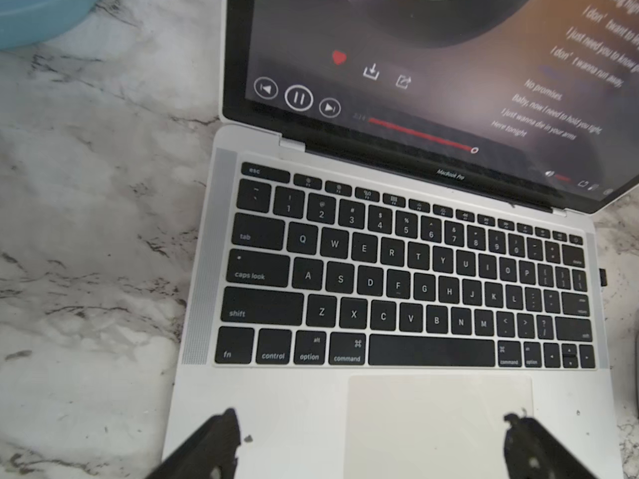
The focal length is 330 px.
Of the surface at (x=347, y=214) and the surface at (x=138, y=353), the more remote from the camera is the surface at (x=347, y=214).
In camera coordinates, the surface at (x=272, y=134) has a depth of 20 cm.
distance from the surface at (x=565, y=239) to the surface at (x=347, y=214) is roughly 19 cm
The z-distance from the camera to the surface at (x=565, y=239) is 25 cm.
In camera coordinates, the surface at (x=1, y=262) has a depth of 17 cm.
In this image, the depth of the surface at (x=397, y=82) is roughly 17 cm.
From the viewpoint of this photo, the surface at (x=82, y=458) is 16 cm away.
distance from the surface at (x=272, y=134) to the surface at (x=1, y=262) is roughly 13 cm
